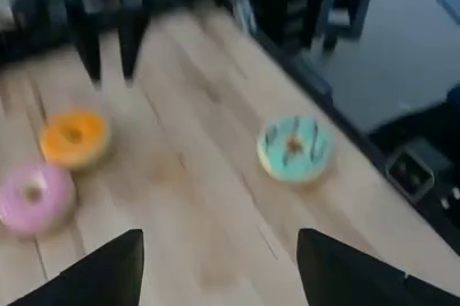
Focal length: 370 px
Operator: What's the fingertip-to-target distance if the target is the pink-iced doughnut located at (36, 190)? In cm, please. Number only.
Robot: 33.4
Operator: Would the hand remain short of the donut located at (294, 139) following a 53 cm forward move along its axis?
Robot: no
Operator: How much lateral travel brings the tool tip in line with the donut located at (294, 139)? In cm, please.
Robot: 9.9 to the right
